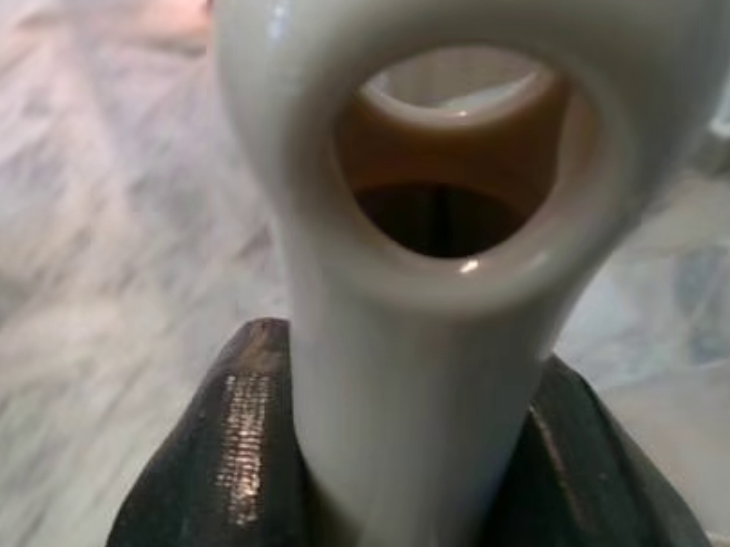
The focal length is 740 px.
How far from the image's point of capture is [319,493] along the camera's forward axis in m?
0.07

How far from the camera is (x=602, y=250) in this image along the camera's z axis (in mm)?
66

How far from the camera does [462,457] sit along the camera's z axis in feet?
0.21

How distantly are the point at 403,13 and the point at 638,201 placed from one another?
26mm

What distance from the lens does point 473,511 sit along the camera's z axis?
0.07m

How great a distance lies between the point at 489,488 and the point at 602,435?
0.038ft

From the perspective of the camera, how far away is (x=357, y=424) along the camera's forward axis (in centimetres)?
6.1

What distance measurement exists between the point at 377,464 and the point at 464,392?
0.035 feet

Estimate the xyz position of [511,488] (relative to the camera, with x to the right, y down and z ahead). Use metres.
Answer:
(0.014, 0.020, 0.070)

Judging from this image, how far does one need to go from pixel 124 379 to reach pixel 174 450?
1.04 meters

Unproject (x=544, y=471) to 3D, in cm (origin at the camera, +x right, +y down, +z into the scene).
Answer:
(1.6, 1.8, 6.7)

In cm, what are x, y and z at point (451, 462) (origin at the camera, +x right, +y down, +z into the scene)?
(0.7, 1.6, 6.3)

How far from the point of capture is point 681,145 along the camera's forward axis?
67 millimetres

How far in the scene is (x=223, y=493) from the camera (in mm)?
62

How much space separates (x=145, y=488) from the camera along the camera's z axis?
0.219ft

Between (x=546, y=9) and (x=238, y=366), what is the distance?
0.04m

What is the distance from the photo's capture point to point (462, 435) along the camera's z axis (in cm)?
6.1
